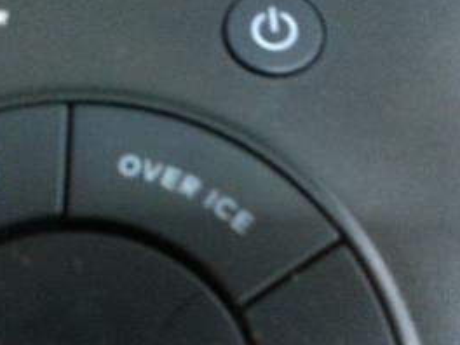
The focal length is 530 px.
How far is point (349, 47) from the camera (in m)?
0.064
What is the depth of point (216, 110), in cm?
6.1
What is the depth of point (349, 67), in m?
0.064
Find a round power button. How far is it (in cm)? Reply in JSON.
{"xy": [276, 33], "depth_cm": 6.4}
